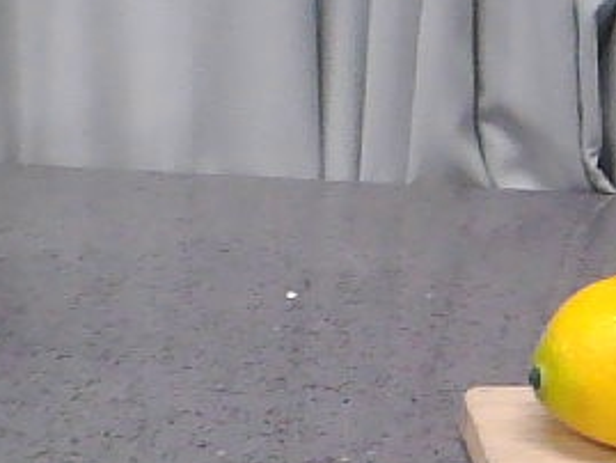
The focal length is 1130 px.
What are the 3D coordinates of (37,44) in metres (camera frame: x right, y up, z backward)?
(-0.171, 0.119, -0.757)

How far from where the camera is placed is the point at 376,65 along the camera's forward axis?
743mm

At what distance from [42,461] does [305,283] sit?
0.206 meters

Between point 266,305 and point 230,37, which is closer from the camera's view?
point 266,305

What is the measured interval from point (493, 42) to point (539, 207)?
0.375ft

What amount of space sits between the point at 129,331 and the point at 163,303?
0.118ft

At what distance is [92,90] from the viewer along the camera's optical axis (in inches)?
30.05

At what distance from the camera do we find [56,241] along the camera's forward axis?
2.096ft

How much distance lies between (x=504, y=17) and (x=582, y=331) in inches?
15.38

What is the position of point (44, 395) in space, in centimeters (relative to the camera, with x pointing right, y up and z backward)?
(-10.6, -6.7, -47.5)

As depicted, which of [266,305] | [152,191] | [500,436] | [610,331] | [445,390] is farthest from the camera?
[152,191]

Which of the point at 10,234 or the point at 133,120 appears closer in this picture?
the point at 10,234

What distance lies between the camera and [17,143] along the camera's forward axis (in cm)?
77.4

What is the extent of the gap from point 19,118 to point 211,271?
0.759 feet

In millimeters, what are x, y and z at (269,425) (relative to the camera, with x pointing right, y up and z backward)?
(-15, -78, -456)

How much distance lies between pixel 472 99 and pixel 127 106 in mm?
229

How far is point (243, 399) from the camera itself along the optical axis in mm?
476

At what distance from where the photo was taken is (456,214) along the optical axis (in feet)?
2.352

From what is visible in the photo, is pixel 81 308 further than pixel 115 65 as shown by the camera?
No

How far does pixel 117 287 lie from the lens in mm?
582

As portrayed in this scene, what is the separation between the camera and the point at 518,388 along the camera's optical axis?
453 millimetres

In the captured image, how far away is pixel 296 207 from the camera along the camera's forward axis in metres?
0.714

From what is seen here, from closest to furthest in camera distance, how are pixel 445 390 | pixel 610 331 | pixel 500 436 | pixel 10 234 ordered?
pixel 610 331 → pixel 500 436 → pixel 445 390 → pixel 10 234
